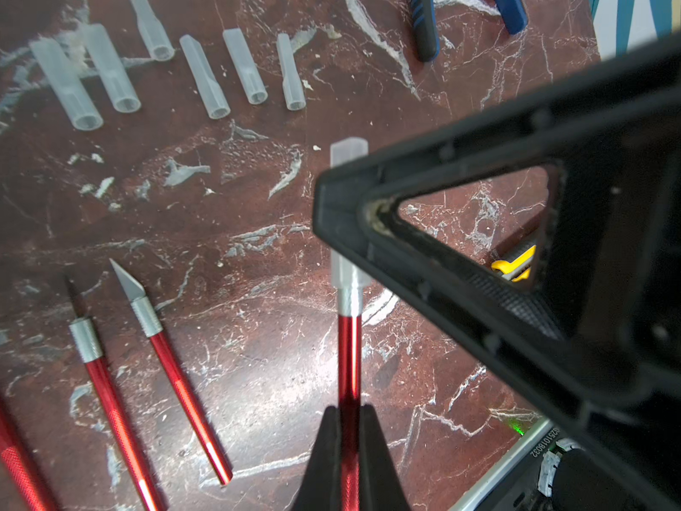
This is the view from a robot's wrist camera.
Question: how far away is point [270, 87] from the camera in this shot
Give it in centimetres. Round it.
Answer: About 19 centimetres.

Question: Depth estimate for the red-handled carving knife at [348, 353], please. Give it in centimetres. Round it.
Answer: About 9 centimetres.

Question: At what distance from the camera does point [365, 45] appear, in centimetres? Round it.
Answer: About 21 centimetres.

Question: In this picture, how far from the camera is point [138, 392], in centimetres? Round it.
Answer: About 16 centimetres.

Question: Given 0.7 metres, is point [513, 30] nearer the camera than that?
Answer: Yes.

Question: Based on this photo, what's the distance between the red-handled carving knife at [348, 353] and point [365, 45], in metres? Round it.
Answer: About 0.22 metres.

